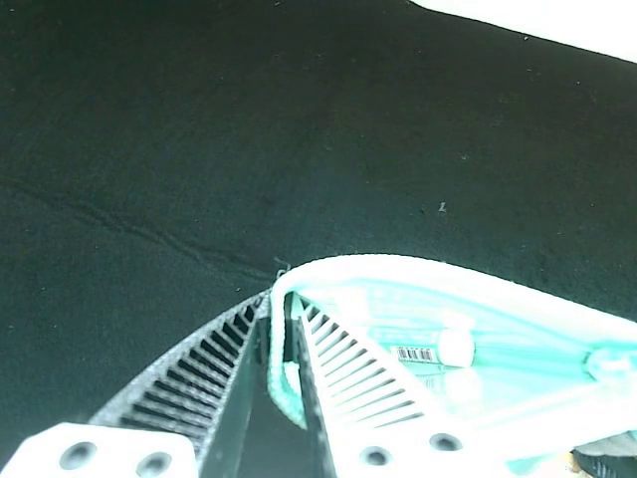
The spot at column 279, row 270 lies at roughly 307 mm from the camera.
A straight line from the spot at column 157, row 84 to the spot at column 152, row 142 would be 52 mm long.
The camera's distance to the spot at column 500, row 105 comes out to 342 mm.
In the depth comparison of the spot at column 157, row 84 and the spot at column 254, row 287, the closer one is the spot at column 254, row 287.
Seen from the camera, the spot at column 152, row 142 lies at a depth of 339 mm.
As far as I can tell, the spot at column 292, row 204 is 322 mm from the camera.
